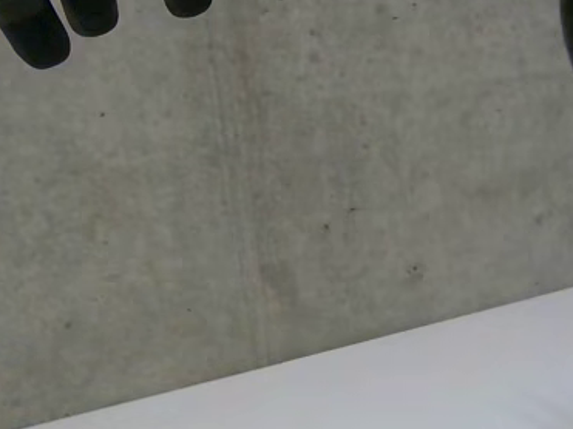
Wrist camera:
Tell me which of the surface at x=74, y=258 and the surface at x=450, y=11 sits nearer to the lens. -> surface at x=74, y=258
Depth-wise, the surface at x=204, y=22 or the surface at x=431, y=187: which comes first? -> surface at x=204, y=22
quick q: the surface at x=267, y=111 under 0.33 metres from the cam? Return a boolean. -> false
Camera distance of the surface at x=484, y=181 (m)? Leave out the unit. -> 0.801
Q: distance between the surface at x=267, y=111 and the surface at x=74, y=258 (m)? Leave out the unit. -> 0.269
please estimate depth for the surface at x=162, y=119
Measure in m. Leave out the unit. -> 0.664
